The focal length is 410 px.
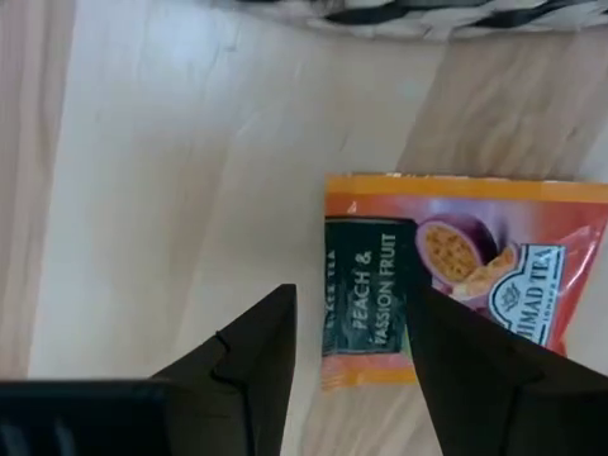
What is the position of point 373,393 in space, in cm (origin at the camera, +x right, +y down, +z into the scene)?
(2.3, 5.5, 13.5)

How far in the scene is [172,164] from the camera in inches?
4.44

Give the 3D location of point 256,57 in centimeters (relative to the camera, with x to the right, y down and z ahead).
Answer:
(-1.2, -4.2, 10.3)

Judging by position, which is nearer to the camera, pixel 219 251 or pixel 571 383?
pixel 571 383

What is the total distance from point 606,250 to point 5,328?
18.7 cm

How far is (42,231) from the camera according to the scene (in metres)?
0.121

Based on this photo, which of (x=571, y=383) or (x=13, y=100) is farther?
(x=13, y=100)

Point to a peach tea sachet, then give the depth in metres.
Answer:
(468,274), 0.113 metres

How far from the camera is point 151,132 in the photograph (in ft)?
0.361

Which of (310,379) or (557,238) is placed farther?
(310,379)

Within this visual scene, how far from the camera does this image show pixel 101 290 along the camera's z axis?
0.416ft

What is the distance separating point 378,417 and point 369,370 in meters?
0.026

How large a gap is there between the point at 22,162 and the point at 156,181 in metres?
0.037

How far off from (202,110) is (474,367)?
87 millimetres

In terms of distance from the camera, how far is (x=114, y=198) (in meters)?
0.117

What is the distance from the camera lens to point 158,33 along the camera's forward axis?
101mm

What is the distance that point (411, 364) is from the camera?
12.5 centimetres

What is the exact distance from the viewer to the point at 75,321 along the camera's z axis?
131mm
